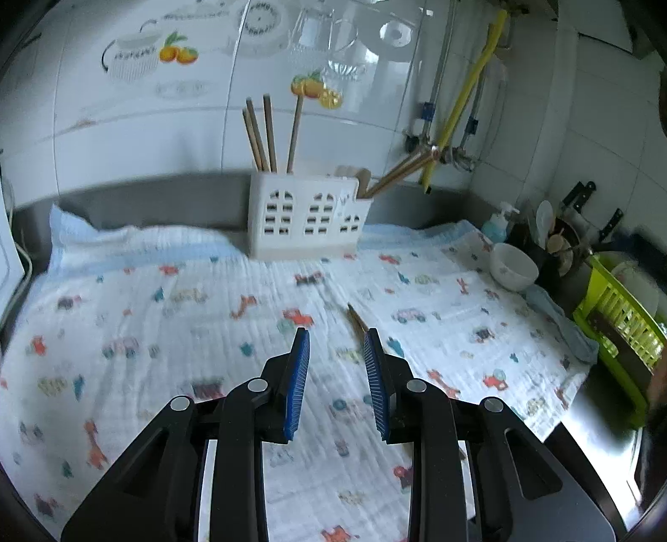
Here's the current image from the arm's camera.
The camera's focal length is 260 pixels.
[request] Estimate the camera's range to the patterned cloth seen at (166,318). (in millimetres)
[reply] 260 millimetres
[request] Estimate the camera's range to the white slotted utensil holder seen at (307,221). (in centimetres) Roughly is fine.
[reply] 38 centimetres
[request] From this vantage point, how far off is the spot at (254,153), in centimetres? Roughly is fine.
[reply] 28 centimetres
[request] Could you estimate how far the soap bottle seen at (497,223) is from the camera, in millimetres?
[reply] 538 millimetres
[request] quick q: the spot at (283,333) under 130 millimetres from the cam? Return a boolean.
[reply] false
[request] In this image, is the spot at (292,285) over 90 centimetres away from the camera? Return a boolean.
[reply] false
